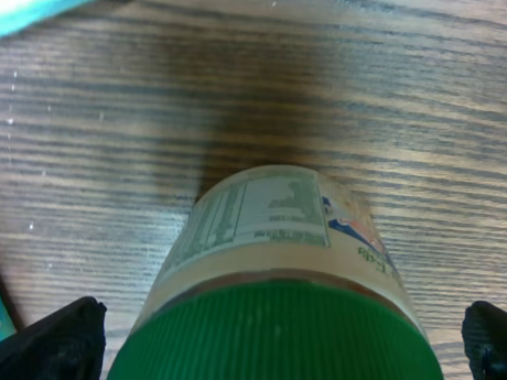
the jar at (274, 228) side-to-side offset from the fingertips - 4 mm to the left.
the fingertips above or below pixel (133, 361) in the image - Above.
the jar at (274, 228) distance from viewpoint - 78 mm.
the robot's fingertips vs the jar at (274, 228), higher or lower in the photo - Lower.
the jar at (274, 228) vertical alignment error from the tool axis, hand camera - 30 mm up.
